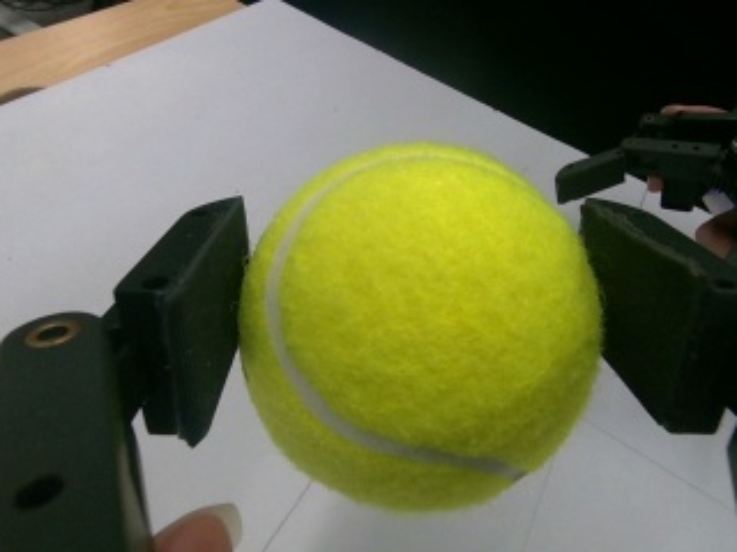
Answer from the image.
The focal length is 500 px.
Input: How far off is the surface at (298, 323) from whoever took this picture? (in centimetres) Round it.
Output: Roughly 6 centimetres.
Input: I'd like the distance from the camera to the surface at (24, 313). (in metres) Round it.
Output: It's roughly 0.24 metres from the lens.
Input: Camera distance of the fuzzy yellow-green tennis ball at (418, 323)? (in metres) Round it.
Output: About 0.06 metres.
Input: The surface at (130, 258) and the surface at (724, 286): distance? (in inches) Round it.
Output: Roughly 10 inches.
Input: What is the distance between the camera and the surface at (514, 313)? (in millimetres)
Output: Estimated at 63 millimetres.
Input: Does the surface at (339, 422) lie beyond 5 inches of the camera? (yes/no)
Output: no
